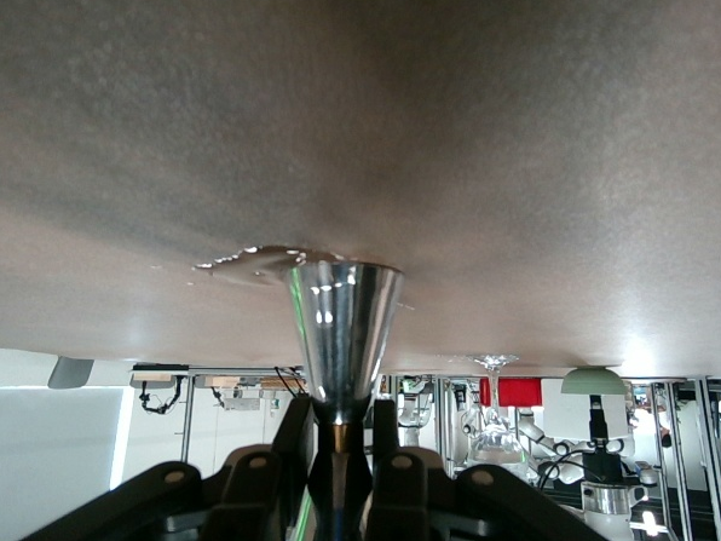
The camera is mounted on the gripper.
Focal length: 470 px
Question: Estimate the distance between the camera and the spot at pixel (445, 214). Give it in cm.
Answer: 10.4

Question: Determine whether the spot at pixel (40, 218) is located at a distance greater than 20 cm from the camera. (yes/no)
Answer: No.

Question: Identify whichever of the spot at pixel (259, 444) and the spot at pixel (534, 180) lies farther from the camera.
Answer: spot at pixel (259, 444)

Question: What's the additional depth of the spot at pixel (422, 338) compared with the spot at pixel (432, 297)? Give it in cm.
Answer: 18.8

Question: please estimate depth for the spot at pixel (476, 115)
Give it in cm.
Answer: 6.5

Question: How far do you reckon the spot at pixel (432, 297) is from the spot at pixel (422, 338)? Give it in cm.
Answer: 19.5

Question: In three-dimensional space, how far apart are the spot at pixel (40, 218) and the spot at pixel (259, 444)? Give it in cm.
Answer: 7.9

